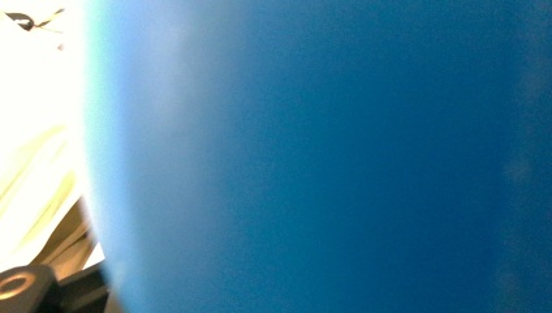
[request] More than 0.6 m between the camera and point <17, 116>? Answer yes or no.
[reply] No.
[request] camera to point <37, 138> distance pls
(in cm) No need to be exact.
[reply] Close to 26 cm.
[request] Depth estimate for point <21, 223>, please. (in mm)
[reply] Somewhere near 245 mm.
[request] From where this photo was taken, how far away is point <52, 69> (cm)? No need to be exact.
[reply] Its depth is about 30 cm.
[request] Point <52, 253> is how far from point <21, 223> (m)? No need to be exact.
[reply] The distance is about 0.04 m.
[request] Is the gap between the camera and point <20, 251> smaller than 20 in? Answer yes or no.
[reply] Yes.
